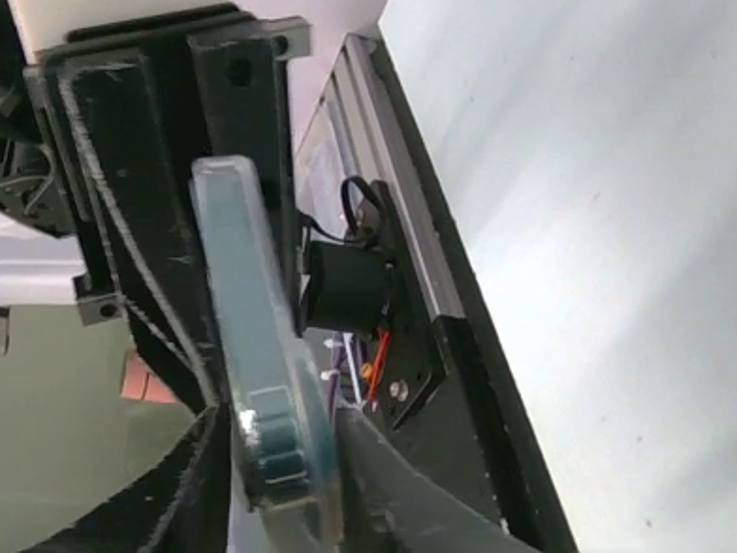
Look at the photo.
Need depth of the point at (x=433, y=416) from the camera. Roughly 0.464m.
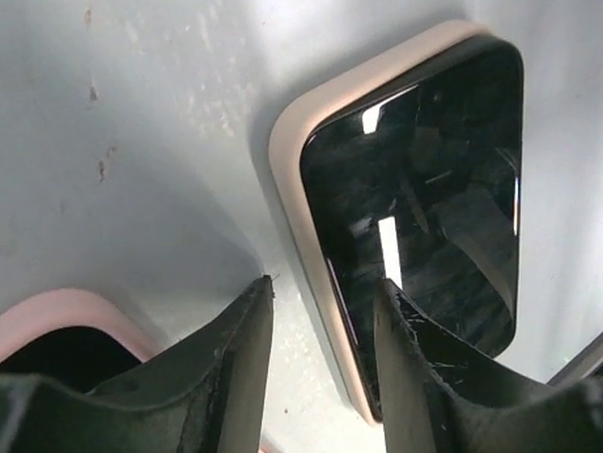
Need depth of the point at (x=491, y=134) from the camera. Roughly 0.153m.
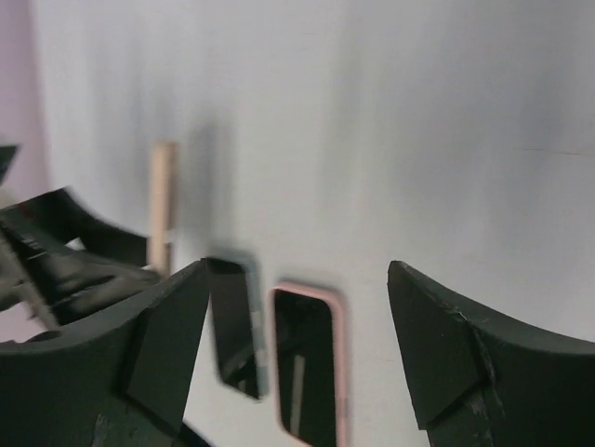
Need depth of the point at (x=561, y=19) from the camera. Roughly 0.180m.
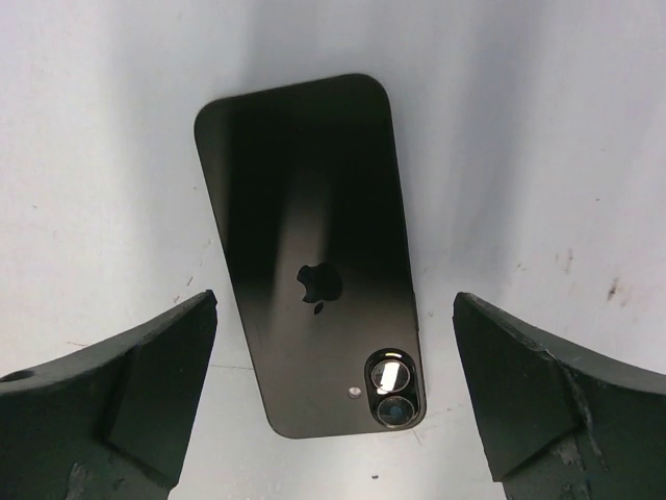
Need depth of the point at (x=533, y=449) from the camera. Roughly 0.089m.
